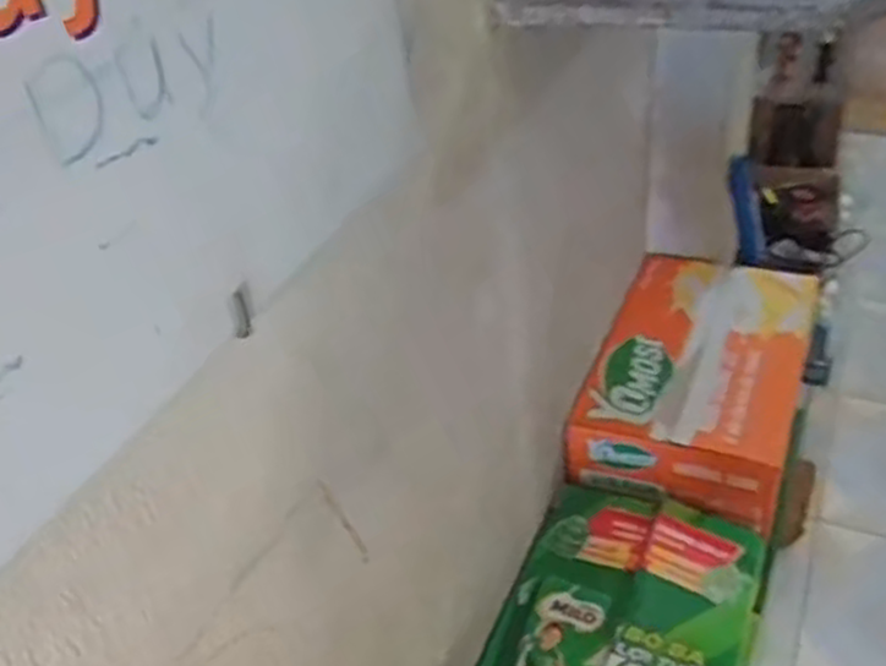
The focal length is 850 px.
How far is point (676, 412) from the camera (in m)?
1.129
